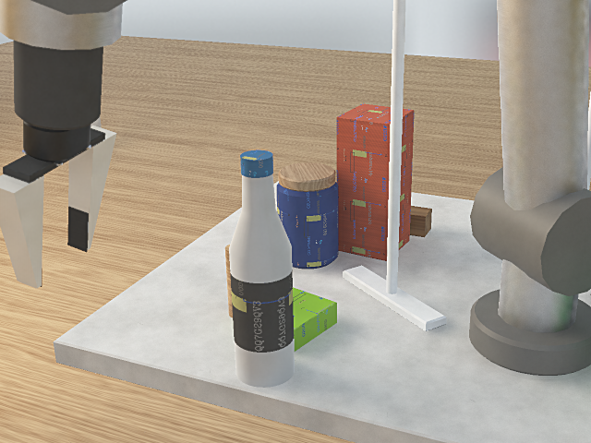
real distance the block at pixel 420,221 to the bottle at pixel 261,281 - 0.43 metres
the jar at pixel 309,212 depth estimate - 1.02 metres
Euclidean point 488,228–the box at pixel 370,179 - 0.24 metres
true distance the jar at pixel 309,212 to point 361,86 - 3.80 metres
the block at pixel 420,221 observed depth - 1.14 metres
distance camera to point 296,265 - 1.05 metres
distance camera to the bottle at pixel 261,281 - 0.77 metres
